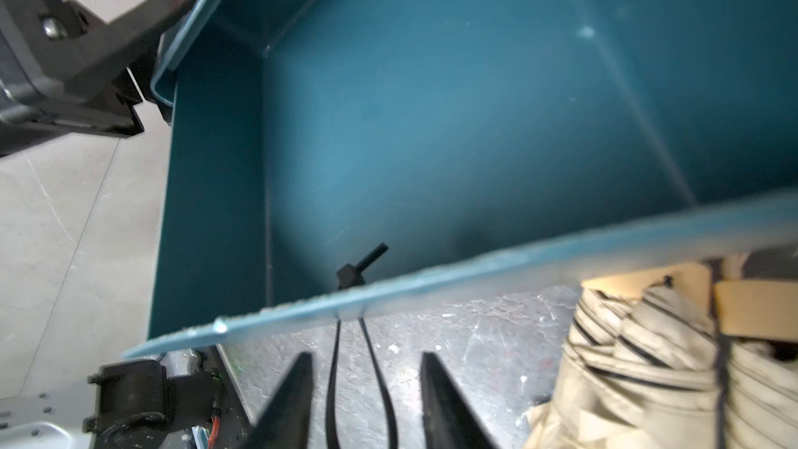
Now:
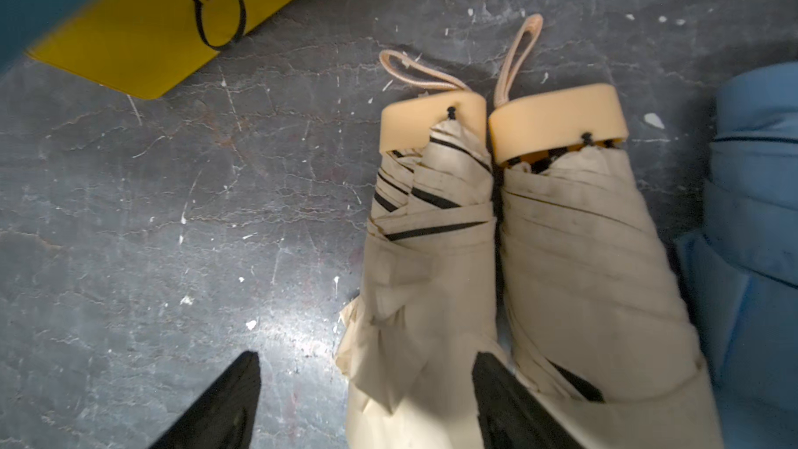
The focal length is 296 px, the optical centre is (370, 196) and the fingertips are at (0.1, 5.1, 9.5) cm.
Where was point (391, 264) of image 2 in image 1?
[593, 394]
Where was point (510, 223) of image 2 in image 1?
[737, 401]
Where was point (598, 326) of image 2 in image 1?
out of view
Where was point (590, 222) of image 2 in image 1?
out of view
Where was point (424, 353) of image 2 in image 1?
out of view
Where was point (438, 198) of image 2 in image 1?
[649, 355]
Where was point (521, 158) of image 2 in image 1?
[755, 337]
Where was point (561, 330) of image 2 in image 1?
out of view
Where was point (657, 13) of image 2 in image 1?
out of view
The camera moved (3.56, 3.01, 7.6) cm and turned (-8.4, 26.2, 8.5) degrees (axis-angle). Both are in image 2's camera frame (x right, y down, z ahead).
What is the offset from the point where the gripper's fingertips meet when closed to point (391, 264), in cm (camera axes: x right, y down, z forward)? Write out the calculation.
Match in image 1: (593, 394)
Lens distortion: small
Corrected for the turn = (593, 394) rotated by (8.4, -26.2, -8.5) degrees = (435, 289)
Parallax in x = 435 - 391 = 44 px
Pixels from centre = 435 - 370 = 65 px
Depth = (focal length · move right - pixels from centre · move ahead) / parallax = (296 · 3.56 - 65 · 7.6) / 44 = (1053.76 - 494) / 44 = 559.76 / 44 = 12.7 cm
Right of the camera ≈ 0.9 cm
Down from the camera ≈ 2.7 cm
From the fingertips = (right, down, depth) - fingertips = (0.9, 2.7, 12.7) - (0.1, 5.1, 9.5) = (0.8, -2.4, 3.2) cm
Would closing now pinch that exact spot? no
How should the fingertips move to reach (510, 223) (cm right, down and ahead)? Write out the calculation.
Match in image 1: (737, 401)
Lens distortion: small, but non-square pixels can throw off triangulation
Depth by eye ≈ 13.2 cm
Right of the camera = (x - centre x) · depth / focal length = (510 - 370) · 13.2 / 296 = 6.2 cm
Down from the camera = (y - centre y) · depth / focal length = (223 - 196) · 13.2 / 296 = 1.2 cm
From the fingertips = (right, down, depth) - fingertips = (6.2, 1.2, 13.2) - (0.1, 5.1, 9.5) = (6.1, -3.9, 3.7) cm
Would closing now pinch that exact spot? no
